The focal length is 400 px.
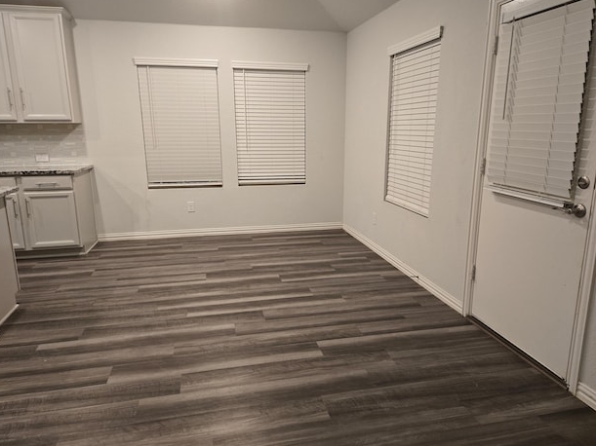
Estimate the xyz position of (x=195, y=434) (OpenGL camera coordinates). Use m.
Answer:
(-0.46, -0.95, -1.79)

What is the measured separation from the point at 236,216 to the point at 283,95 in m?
1.64

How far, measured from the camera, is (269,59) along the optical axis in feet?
15.8

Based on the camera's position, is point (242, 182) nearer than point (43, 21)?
No

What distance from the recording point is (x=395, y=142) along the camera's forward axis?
13.0 ft

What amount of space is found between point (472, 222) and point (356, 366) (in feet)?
4.28

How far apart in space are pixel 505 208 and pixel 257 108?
3.32 meters

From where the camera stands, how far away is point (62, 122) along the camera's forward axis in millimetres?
4331

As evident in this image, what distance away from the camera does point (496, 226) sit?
258 centimetres

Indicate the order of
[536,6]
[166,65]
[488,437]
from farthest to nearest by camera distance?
[166,65] > [536,6] > [488,437]

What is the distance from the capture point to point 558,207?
2073 millimetres

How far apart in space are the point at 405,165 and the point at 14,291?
11.1 feet

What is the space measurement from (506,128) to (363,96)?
2400 mm

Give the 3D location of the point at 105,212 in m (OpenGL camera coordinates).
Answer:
(-2.31, 0.12, -4.83)

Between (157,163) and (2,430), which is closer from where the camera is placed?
(2,430)

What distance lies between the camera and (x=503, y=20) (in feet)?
7.94

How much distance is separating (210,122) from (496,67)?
10.8 feet

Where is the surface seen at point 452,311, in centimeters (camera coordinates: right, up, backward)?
(117, -67, -302)

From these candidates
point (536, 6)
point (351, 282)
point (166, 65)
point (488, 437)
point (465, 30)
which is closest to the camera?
point (488, 437)

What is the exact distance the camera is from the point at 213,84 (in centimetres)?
476

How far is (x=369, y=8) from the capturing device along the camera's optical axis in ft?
13.0

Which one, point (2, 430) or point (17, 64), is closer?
point (2, 430)

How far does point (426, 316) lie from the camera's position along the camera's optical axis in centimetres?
292
